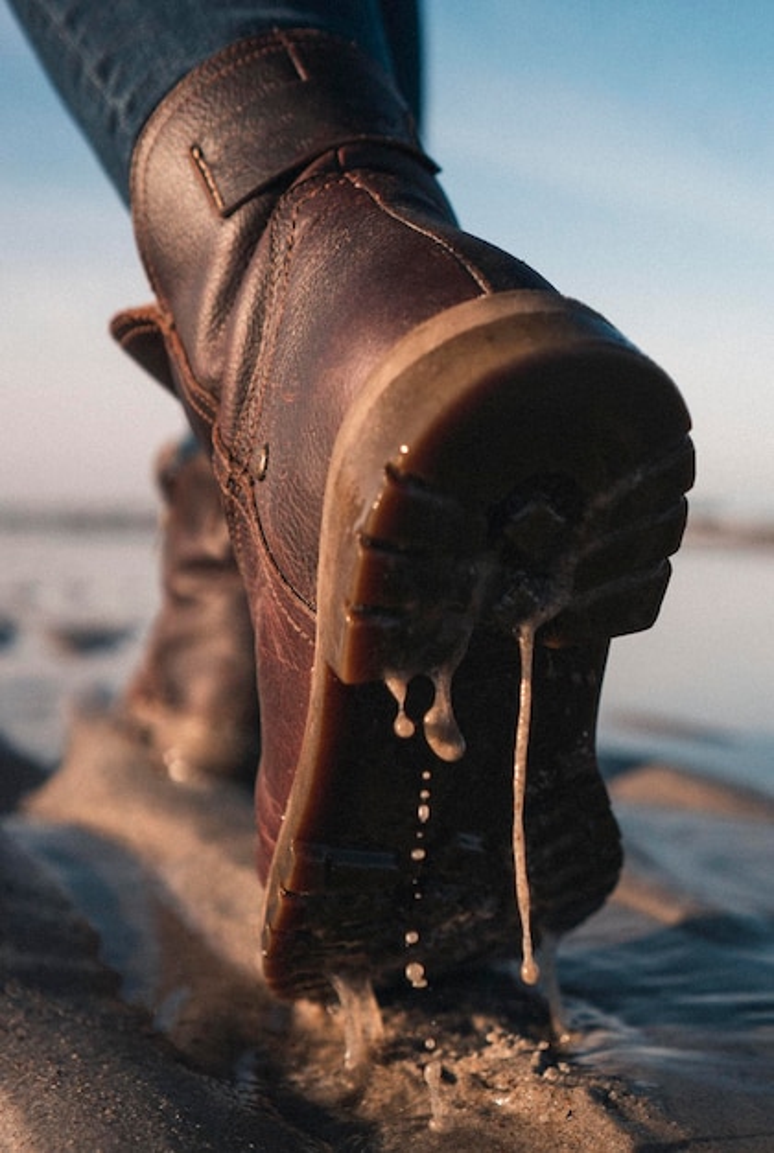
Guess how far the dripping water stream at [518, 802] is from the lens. 43.4 cm
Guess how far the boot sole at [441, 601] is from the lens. 39.7 cm
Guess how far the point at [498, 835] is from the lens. 46.4 cm
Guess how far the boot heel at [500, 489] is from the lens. 39.2 cm
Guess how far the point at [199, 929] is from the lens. 59.7 cm
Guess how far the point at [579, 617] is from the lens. 41.8 cm
